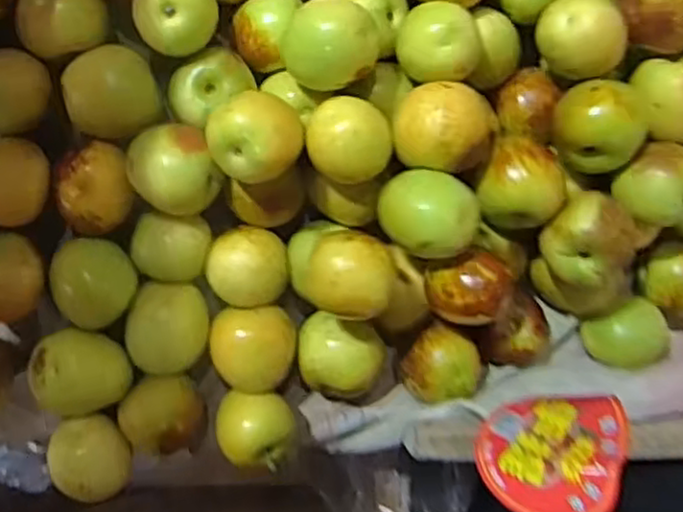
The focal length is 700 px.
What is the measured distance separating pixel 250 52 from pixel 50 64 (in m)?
0.093

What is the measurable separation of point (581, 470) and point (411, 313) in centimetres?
11.3

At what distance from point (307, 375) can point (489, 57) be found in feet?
0.592

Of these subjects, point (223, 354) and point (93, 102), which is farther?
point (223, 354)

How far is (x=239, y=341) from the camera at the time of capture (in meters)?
0.344

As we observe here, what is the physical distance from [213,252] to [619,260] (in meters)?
0.187

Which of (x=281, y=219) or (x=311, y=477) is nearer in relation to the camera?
(x=281, y=219)

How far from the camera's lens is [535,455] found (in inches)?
14.02

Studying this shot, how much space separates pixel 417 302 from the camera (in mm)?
350

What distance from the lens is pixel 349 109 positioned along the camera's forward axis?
30.4 centimetres

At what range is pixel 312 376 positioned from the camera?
1.160ft

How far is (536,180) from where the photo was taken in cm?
31.9

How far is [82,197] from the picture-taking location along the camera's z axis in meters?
0.314

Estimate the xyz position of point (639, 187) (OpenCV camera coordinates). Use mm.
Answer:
(139, -33, 338)

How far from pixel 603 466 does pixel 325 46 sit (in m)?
0.244

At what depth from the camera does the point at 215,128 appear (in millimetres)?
295

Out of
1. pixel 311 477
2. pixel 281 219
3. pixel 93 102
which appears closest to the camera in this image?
pixel 93 102

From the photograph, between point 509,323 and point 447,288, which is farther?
point 509,323

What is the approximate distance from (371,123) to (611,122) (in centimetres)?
10.7

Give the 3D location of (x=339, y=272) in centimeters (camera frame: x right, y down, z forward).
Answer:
(-0.1, 0.7, 30.3)

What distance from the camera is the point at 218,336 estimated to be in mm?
345

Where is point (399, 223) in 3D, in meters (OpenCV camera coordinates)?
(0.025, -0.014, 0.308)

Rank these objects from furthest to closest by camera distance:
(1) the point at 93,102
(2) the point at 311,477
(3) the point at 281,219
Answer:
1. (2) the point at 311,477
2. (3) the point at 281,219
3. (1) the point at 93,102
